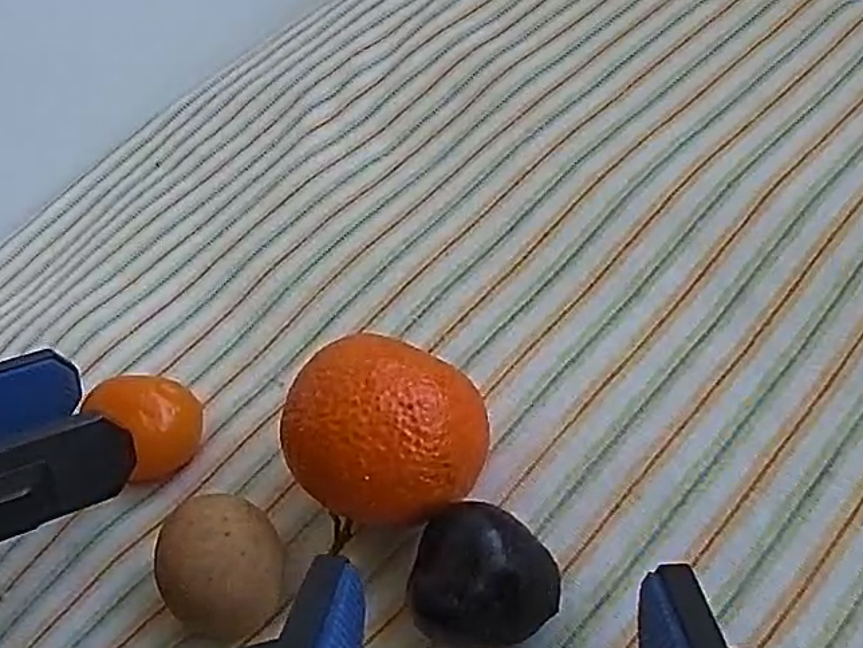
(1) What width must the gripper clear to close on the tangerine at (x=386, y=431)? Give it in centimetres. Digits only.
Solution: 3.4
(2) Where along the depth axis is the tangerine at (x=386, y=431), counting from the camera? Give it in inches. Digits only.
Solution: 5.1
